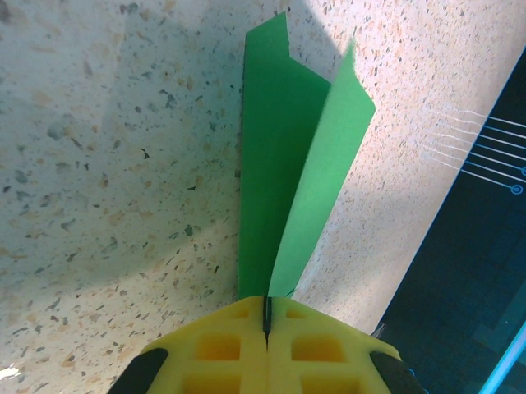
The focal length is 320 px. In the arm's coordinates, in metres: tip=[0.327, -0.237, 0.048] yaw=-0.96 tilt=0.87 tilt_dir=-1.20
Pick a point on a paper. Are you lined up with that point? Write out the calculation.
Paper: pixel (300, 149)
Going straight down, the gripper lands at: (186, 250)
Error right in the picture ~ 0.053 m
Error up in the picture ~ 0.022 m
Picture right, in the arm's axes = (cos(yaw), sin(yaw)) = (cos(-0.96), sin(-0.96)) = (0.574, -0.819)
Picture up, in the arm's axes = (-sin(yaw), cos(yaw)) = (0.819, 0.574)
Move = error right * picture right + error up * picture up = 0.053 * (0.574, -0.819) + 0.022 * (0.819, 0.574) = (0.048, -0.031) m
Goal = tip + move = (0.327, -0.237) + (0.048, -0.031) = (0.375, -0.268) m
Distance to move = sqrt(0.048**2 + (-0.031)**2) = 0.057 m
Lined up (within 0.02 m)? 0.057 >= 0.02, so no
